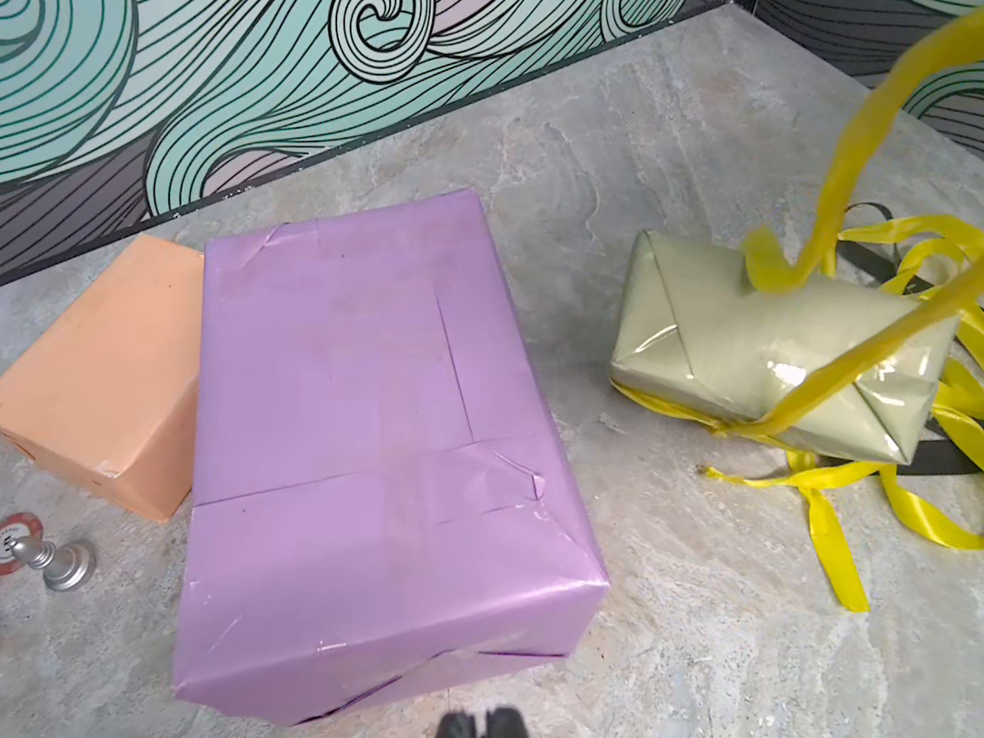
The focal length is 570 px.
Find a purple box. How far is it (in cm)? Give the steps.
Position in the image: (395, 566)
Opposite edges: (194, 493), (552, 422)
Span in pixels = sqrt((552 - 194)^2 + (493 - 422)^2) = 365 px
Actual span ≈ 16.1 cm
Depth = focal length * actual span / span in pixels = 570 * 16.1 / 365 = 25.1 cm
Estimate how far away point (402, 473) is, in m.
0.25
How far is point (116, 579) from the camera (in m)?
0.36
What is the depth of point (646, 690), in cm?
32.1
